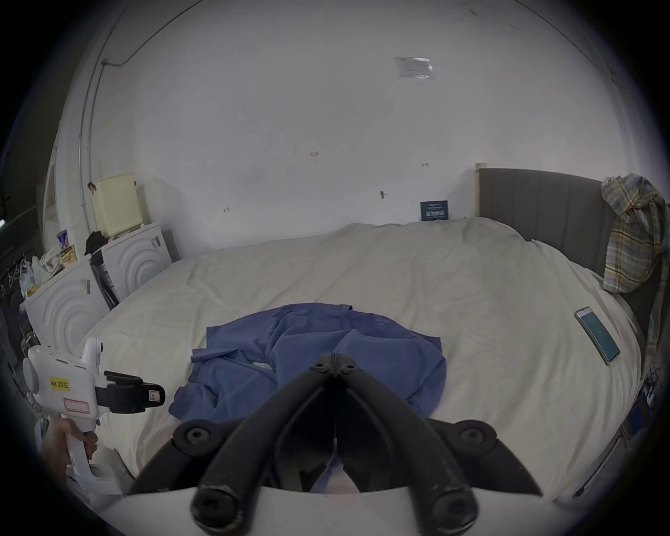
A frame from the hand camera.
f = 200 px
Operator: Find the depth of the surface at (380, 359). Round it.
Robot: 25 cm
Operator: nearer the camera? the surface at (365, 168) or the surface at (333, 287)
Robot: the surface at (333, 287)
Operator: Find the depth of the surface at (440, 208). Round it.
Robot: 104 cm
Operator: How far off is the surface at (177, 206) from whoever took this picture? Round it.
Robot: 116 cm
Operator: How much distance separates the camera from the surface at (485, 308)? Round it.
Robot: 33 cm
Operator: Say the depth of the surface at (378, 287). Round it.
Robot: 49 cm
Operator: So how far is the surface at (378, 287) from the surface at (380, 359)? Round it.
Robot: 26 cm
